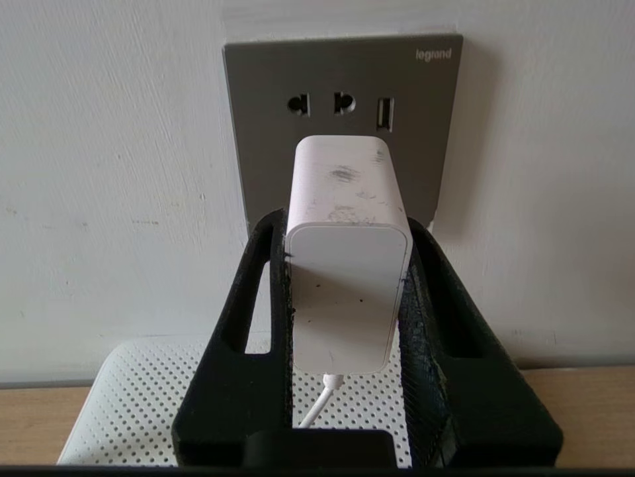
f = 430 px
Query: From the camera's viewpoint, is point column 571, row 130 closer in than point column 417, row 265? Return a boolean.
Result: False
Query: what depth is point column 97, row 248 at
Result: Approximately 20.2 centimetres.
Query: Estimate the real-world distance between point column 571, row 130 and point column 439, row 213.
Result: Approximately 6.2 centimetres.
